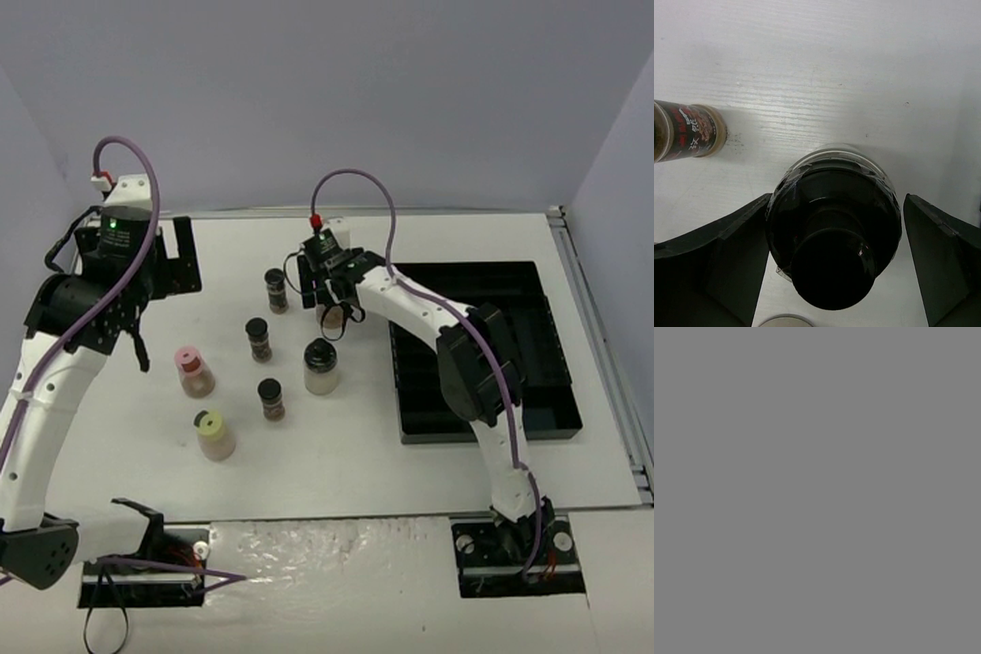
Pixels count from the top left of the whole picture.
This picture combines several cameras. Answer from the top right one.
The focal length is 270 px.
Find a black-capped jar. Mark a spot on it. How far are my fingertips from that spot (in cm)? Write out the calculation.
Where the fingertips would meet: pixel (839, 200), depth ≈ 14.9 cm
Black-capped jar: pixel (835, 235), depth ≈ 7.8 cm
Ahead = object depth − fingertip depth = 7.8 − 14.9 = -7.1 cm
Right of the fingertips ≈ -0.1 cm
Down from the fingertips ≈ 0.1 cm
Distance = √(ahead² + right² + down²) = √((-7.1)² + (-0.1)² + 0.1²) = 7.1 cm
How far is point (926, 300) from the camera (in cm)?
11.0
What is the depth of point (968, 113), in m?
0.208
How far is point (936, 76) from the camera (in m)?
0.205
